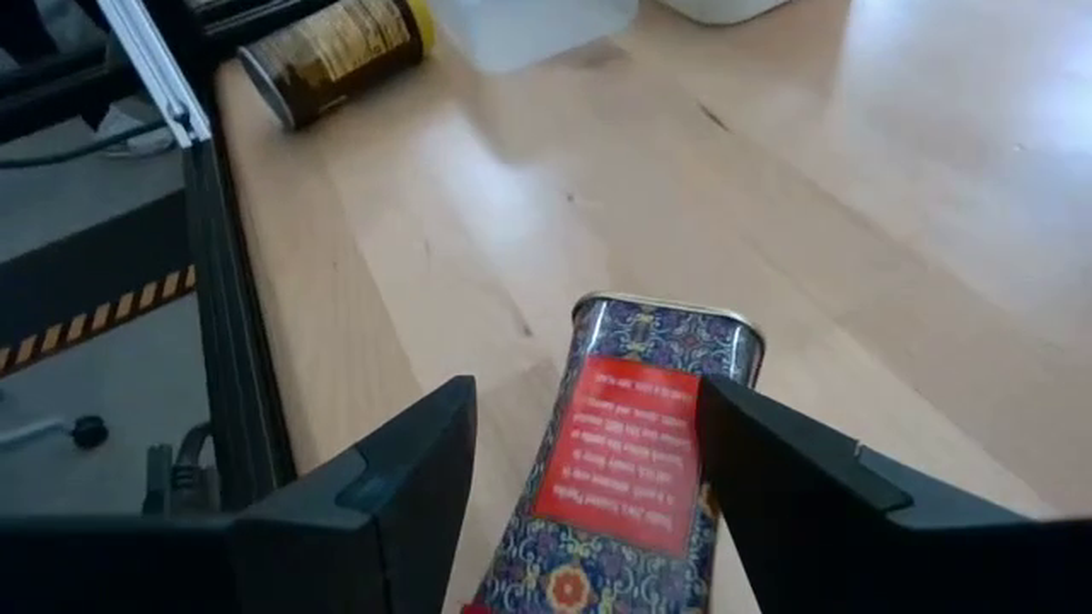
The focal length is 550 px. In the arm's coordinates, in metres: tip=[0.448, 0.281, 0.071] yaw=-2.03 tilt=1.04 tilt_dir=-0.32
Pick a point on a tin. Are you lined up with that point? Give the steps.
Tin: pixel (608, 543)
Spot straight below the gripper: (600, 416)
Offset right in the image: about 0.000 m
Offset up in the image: about -0.025 m
Image right, in the arm's axes = (cos(yaw), sin(yaw)) = (cos(-2.03), sin(-2.03)) = (-0.443, -0.896)
Image up, in the arm's axes = (-sin(yaw), cos(yaw)) = (0.896, -0.443)
Move = offset right * image right + offset up * image up = 0.000 * (-0.443, -0.896) + (-0.025) * (0.896, -0.443) = (-0.022, 0.011) m
New position = tip + move = (0.448, 0.281) + (-0.022, 0.011) = (0.426, 0.292) m
Distance to move = sqrt((-0.022)^2 + 0.011^2) = 0.025 m
Lined up (within 0.02 m)? 0.025 >= 0.02, so no
